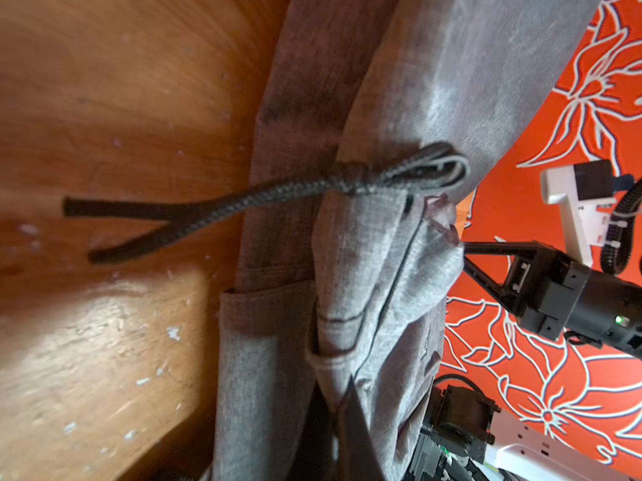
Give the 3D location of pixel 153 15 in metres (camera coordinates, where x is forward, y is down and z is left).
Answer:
(0.077, -0.059, 0.047)

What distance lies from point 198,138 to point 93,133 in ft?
0.095

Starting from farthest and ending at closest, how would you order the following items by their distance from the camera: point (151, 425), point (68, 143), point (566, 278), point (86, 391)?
1. point (566, 278)
2. point (151, 425)
3. point (86, 391)
4. point (68, 143)

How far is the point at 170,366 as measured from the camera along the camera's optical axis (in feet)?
0.377

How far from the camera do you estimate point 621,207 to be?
0.247 meters

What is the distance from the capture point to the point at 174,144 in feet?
0.301

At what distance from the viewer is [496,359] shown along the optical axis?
70.5 centimetres

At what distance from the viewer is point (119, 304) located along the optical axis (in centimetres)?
9.3

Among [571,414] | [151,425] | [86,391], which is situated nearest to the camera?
[86,391]

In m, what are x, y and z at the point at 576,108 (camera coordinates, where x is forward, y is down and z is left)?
(0.558, -0.261, -0.539)

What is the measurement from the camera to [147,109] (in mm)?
83

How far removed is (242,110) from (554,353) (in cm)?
82.6

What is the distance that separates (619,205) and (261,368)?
341 millimetres

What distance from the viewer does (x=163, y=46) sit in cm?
8.1

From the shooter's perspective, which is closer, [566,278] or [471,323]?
[566,278]

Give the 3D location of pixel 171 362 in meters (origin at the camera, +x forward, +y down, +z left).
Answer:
(0.115, 0.045, 0.059)

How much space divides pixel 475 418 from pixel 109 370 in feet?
1.770

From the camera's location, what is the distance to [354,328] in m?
0.083

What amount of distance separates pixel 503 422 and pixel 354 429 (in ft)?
1.730

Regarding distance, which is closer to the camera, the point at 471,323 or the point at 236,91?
the point at 236,91

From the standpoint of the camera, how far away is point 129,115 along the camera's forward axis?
0.080m

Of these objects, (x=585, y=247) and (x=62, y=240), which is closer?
(x=62, y=240)
